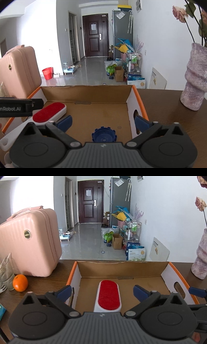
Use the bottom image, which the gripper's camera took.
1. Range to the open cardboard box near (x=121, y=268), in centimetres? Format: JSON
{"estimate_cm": 30.2}
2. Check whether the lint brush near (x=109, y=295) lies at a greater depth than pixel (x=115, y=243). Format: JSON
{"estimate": false}
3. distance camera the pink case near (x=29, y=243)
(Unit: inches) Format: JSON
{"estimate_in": 8.6}
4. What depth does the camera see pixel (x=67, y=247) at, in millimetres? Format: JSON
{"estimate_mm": 2240}
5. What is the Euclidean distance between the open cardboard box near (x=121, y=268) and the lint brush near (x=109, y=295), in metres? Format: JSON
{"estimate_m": 0.119}
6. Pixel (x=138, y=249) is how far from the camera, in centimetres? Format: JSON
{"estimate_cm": 148.4}
